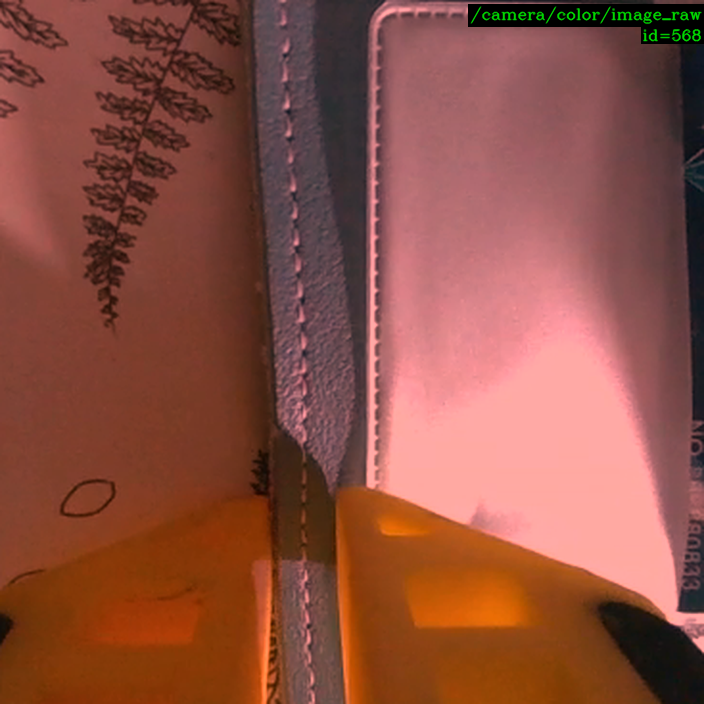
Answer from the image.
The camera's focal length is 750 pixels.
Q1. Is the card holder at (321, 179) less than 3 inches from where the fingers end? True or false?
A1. true

